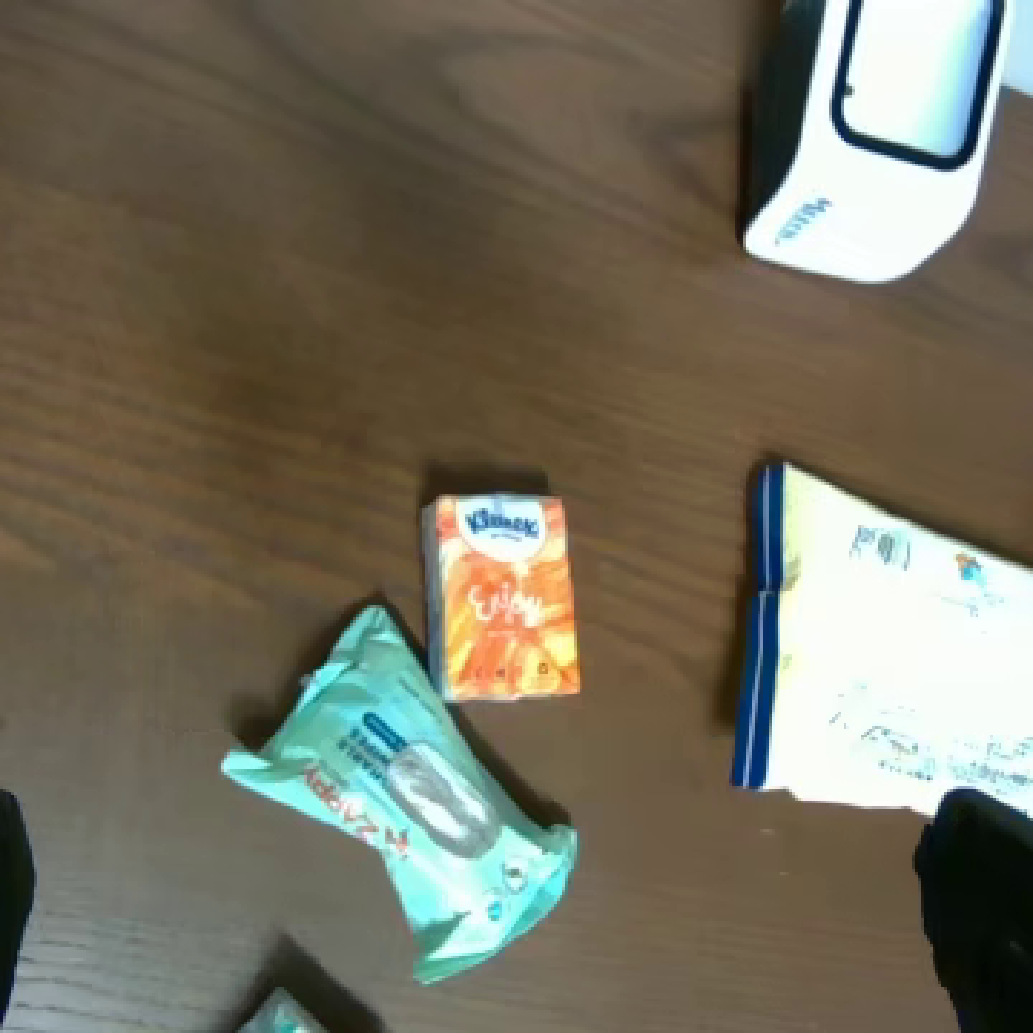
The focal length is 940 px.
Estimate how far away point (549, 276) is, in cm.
40.2
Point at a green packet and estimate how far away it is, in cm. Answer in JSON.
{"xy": [365, 761], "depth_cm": 30.7}
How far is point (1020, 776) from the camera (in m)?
0.373
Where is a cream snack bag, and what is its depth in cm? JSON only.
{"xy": [934, 655], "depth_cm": 37.4}
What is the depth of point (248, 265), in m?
0.367
